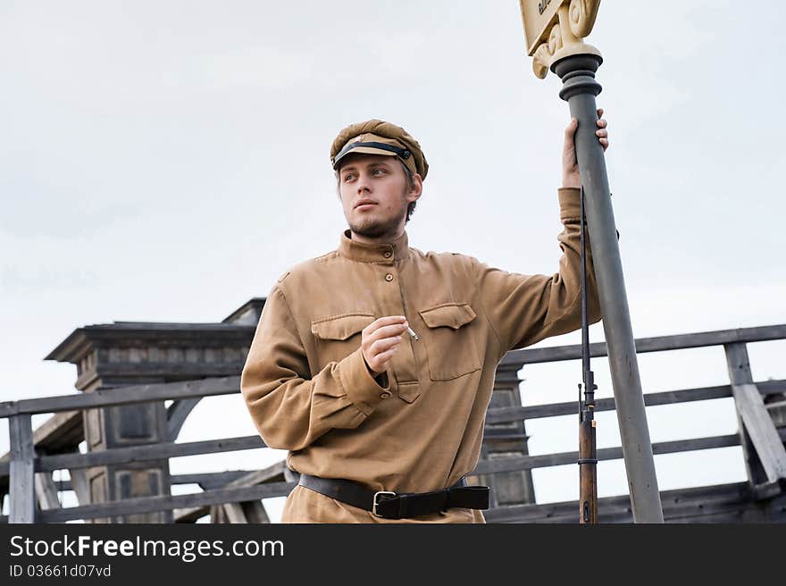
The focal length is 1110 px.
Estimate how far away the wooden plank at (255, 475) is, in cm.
680.7
